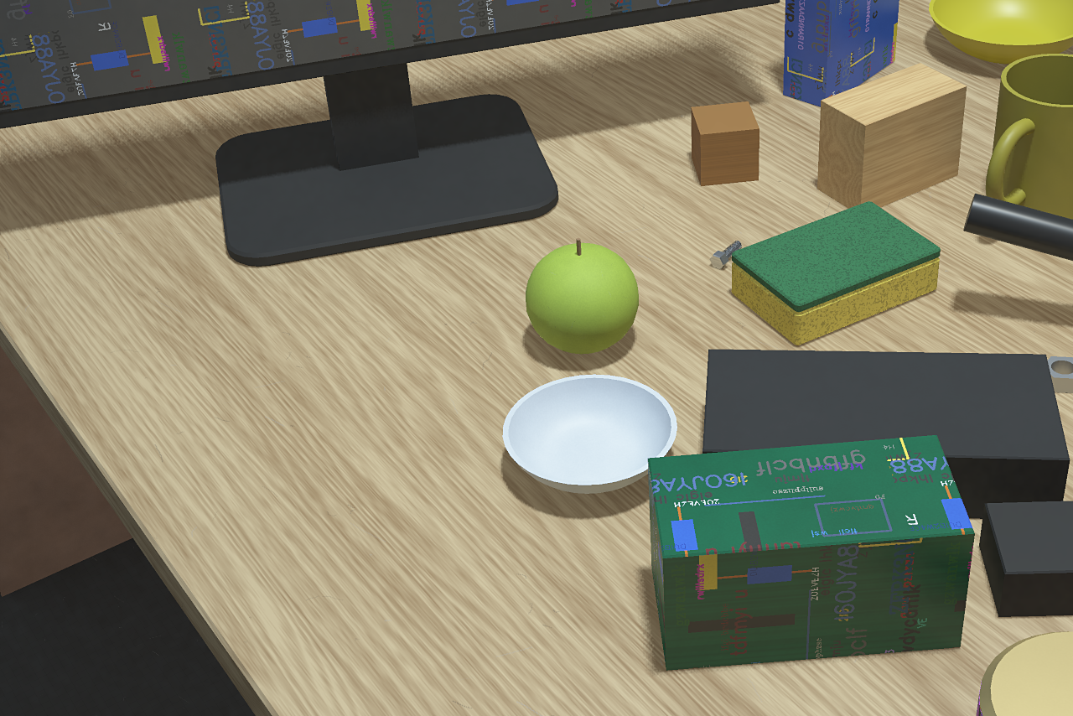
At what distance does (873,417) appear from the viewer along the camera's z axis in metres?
0.79

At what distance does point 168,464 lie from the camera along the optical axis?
2.823ft

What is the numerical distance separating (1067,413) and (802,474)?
21.0cm

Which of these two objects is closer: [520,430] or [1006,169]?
[520,430]

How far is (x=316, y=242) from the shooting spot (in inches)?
39.92

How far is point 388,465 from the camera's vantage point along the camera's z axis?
0.85 m

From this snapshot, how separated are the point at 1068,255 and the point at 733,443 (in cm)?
23.7

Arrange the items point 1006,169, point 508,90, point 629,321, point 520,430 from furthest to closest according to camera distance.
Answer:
point 508,90 > point 1006,169 > point 629,321 > point 520,430

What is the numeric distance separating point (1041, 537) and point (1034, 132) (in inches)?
12.51

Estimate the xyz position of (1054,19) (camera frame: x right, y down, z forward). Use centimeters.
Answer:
(38.9, -25.4, 119.4)

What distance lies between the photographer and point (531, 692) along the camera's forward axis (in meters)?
0.71

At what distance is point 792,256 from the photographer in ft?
3.04

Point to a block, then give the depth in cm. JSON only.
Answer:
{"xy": [890, 137], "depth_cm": 99.1}

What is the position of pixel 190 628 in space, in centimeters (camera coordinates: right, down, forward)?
(-35.2, 27.6, 162.0)

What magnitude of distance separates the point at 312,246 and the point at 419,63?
0.912 ft

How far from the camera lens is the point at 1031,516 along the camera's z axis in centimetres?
74.0

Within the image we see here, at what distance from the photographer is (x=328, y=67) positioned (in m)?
1.03

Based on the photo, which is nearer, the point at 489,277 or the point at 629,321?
the point at 629,321
